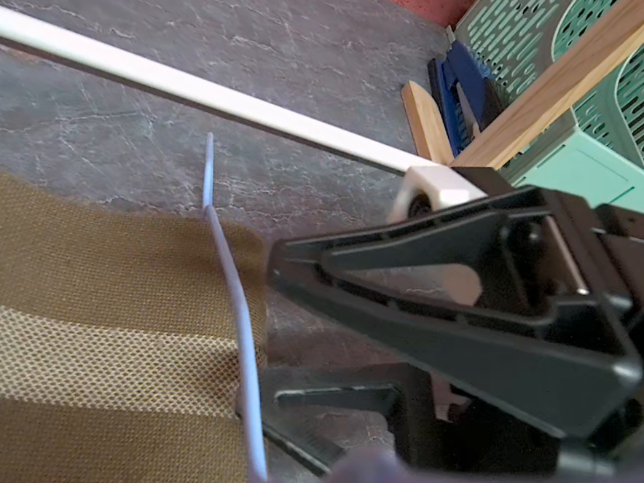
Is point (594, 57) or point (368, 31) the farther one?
point (368, 31)

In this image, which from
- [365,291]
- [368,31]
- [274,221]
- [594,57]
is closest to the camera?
[365,291]

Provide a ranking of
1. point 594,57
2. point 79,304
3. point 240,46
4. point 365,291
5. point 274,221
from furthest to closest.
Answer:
point 240,46, point 594,57, point 274,221, point 79,304, point 365,291

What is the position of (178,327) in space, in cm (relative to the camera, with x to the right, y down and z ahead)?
(-6.2, 3.5, 20.1)

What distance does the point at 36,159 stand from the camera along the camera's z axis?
0.786 feet

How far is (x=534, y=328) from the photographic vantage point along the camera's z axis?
115 mm

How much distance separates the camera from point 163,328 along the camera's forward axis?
198 millimetres

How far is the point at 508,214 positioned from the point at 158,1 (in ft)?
1.026

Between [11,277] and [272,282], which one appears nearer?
[272,282]

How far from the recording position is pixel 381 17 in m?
0.537

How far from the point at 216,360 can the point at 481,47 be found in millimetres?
464

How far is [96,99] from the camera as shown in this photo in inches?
11.06

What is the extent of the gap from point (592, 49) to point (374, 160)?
0.142 m

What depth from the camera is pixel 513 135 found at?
365 millimetres

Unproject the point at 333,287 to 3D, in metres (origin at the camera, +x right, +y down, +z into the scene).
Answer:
(0.002, 0.011, 0.122)

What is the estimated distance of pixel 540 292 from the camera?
0.435 feet

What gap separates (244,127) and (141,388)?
0.199 metres

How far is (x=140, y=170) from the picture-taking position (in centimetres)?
27.1

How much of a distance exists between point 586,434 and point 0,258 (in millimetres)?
198

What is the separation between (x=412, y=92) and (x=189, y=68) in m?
0.211

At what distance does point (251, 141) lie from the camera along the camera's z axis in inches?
13.10

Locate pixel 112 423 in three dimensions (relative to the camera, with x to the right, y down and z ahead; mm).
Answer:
(-78, 64, 170)

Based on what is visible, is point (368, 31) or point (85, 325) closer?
point (85, 325)
